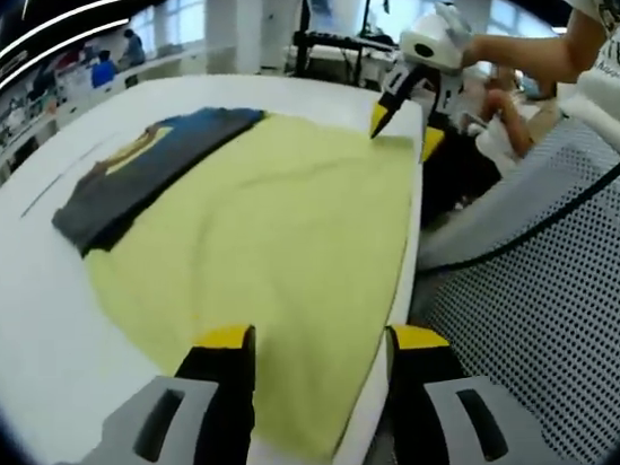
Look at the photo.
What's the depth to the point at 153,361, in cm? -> 11.1
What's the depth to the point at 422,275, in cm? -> 17.9
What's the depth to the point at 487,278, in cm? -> 11.6
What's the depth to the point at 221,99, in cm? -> 43.4
